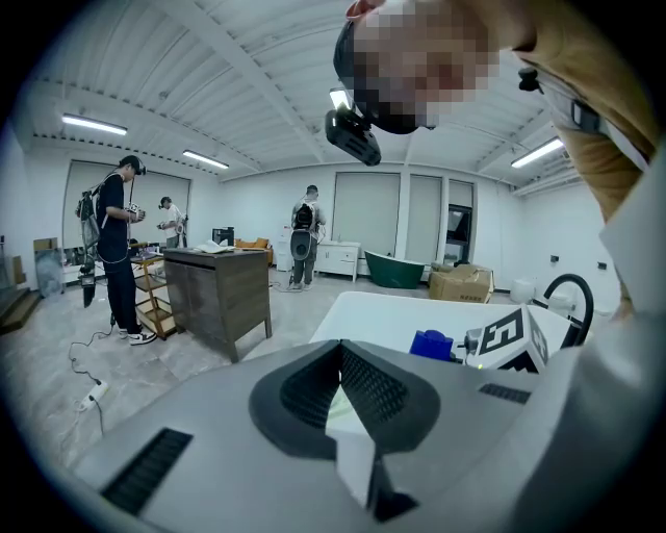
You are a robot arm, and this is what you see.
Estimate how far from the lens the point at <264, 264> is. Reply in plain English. Looks like 1.13 metres.
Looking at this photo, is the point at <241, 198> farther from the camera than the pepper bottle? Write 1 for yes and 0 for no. There isn't a pepper bottle in this view.
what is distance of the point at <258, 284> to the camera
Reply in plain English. Maybe 1.08 metres.
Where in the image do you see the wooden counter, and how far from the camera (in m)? <220, 297>, 0.77 metres
